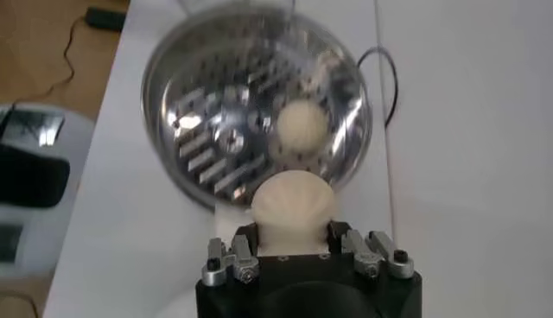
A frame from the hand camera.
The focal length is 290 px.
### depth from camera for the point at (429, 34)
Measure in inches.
30.4 in.

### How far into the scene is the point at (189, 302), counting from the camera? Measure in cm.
46.1 cm.

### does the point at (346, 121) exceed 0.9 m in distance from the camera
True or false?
False.

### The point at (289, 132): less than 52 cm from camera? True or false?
True.

